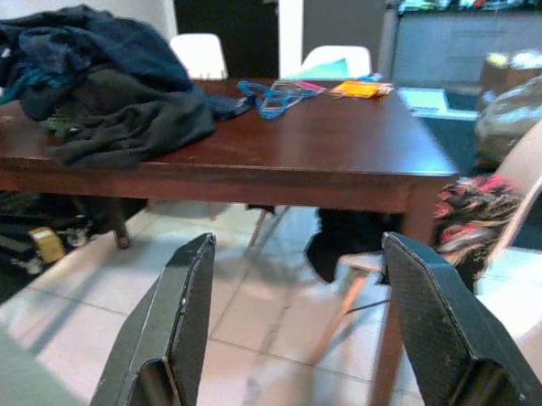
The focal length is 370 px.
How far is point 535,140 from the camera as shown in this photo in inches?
29.45

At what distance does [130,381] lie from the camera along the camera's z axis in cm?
6.6

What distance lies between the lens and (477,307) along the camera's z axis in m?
0.078

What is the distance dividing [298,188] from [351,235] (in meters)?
0.350

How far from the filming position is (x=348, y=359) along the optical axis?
3.432ft

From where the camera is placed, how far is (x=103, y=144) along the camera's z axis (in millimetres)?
572

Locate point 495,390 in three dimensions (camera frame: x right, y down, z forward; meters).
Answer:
(0.041, 0.035, 0.070)

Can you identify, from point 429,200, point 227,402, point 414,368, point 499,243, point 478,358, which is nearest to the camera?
point 478,358

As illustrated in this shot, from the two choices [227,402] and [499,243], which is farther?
[227,402]

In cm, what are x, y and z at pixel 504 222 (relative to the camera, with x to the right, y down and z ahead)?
(42.5, 3.6, 68.8)

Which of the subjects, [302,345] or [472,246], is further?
[302,345]

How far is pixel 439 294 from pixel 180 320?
55 millimetres

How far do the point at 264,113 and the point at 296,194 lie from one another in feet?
0.986

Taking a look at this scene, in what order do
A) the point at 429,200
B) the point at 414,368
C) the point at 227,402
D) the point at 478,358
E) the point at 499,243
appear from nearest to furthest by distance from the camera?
the point at 478,358 < the point at 414,368 < the point at 429,200 < the point at 499,243 < the point at 227,402

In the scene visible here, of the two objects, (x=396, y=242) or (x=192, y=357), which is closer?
(x=192, y=357)

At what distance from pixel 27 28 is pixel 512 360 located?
0.761 m

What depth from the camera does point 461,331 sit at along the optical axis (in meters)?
0.073

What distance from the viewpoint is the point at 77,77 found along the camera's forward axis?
23.59 inches

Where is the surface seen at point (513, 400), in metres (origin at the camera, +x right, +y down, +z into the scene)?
(0.042, 0.034, 0.066)

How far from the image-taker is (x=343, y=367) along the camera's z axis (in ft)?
3.369

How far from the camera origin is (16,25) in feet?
1.973

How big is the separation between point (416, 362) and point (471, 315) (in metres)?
0.023

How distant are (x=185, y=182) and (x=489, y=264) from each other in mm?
531
